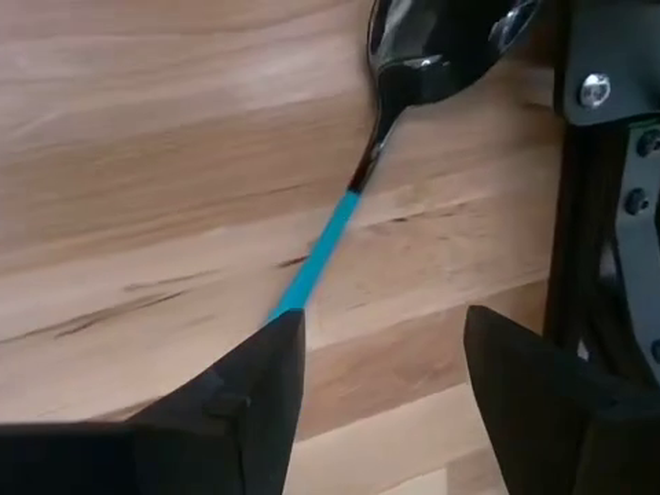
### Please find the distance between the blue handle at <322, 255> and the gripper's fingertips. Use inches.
1.8 inches

